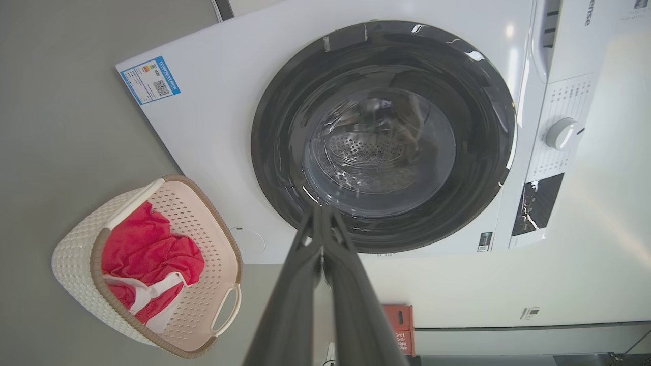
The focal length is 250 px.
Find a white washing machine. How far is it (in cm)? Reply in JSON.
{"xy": [392, 110], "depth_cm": 48.6}
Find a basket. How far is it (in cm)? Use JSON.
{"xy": [177, 199], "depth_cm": 52.5}
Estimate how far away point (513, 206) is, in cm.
56.9
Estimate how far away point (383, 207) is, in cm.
63.2
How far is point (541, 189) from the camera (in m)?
0.542
